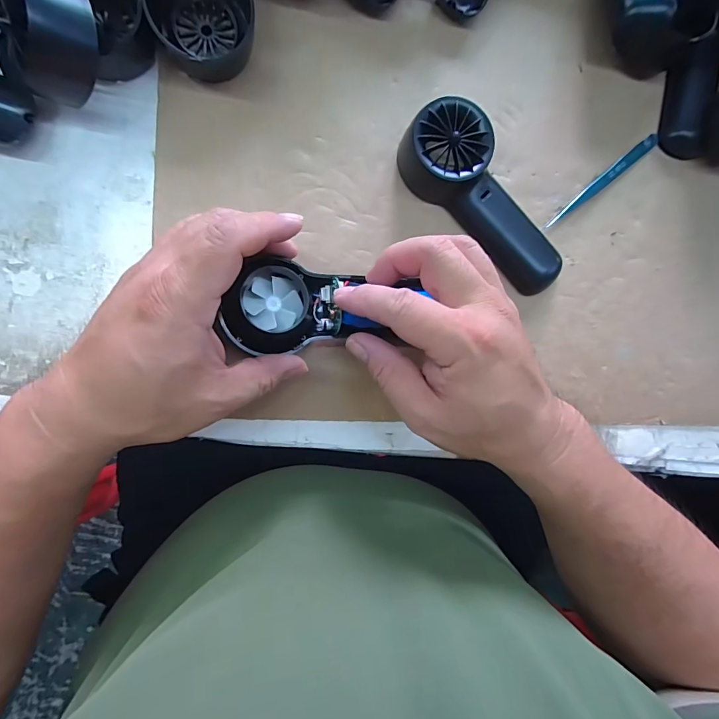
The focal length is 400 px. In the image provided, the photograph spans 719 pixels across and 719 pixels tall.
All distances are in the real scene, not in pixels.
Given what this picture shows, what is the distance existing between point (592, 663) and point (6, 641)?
32.0cm

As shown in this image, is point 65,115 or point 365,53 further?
point 365,53

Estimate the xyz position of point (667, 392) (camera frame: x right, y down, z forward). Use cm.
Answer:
(24.8, 2.6, 32.1)

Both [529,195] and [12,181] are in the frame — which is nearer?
[12,181]

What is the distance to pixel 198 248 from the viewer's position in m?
0.18

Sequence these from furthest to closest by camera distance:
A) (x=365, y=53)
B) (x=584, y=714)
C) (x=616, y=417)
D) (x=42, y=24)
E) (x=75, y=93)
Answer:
(x=616, y=417) > (x=365, y=53) > (x=75, y=93) > (x=42, y=24) > (x=584, y=714)

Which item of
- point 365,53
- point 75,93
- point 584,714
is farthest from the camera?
point 365,53

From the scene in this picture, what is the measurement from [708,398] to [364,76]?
0.37 m

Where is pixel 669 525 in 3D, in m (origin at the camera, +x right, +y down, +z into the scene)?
(0.184, 0.098, 0.237)

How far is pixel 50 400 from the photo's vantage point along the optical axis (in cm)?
19.6

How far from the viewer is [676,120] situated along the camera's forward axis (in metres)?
0.32

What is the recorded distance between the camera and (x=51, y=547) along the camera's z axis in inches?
8.98

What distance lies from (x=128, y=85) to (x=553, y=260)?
316 mm

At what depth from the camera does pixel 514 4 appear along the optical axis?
302 millimetres

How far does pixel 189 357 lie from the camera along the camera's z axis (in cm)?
19.4

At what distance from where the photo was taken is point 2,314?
25.0cm

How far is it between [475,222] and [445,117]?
0.234 feet

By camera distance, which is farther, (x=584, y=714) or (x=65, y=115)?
(x=65, y=115)

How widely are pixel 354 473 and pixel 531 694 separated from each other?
200 millimetres

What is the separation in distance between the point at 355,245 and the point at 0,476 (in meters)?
0.24

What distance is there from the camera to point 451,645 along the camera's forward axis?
0.20 metres

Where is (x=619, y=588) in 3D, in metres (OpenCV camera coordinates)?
(0.156, 0.138, 0.240)

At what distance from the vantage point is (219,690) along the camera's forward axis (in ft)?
0.55
